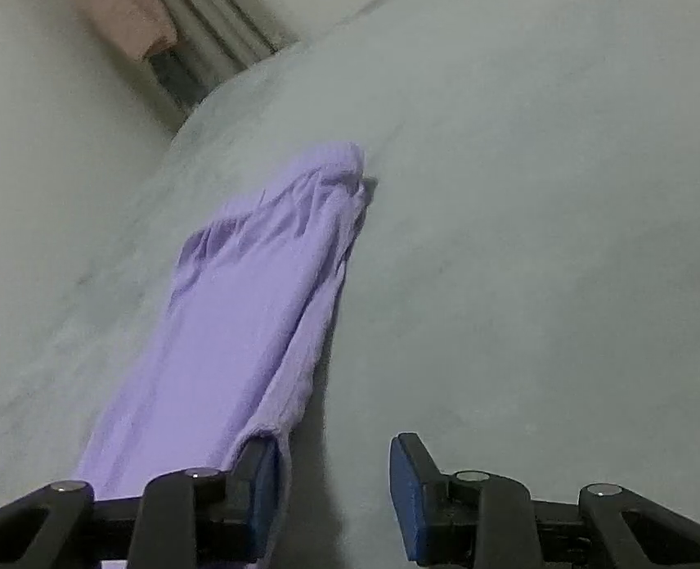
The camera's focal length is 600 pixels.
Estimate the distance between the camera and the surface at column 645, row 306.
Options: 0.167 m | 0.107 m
0.167 m
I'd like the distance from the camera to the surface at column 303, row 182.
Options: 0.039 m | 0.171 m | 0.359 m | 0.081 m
0.359 m
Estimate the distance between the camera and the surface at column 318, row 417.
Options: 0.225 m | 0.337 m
0.225 m
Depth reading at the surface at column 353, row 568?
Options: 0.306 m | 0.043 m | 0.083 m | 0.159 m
0.159 m
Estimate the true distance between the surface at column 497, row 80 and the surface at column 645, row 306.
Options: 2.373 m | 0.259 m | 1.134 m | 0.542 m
0.259 m
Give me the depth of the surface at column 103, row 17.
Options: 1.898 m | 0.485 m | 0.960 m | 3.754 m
1.898 m
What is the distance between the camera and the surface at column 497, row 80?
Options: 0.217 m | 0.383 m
0.383 m
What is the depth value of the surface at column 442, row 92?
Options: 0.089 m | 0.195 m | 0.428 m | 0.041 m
0.428 m
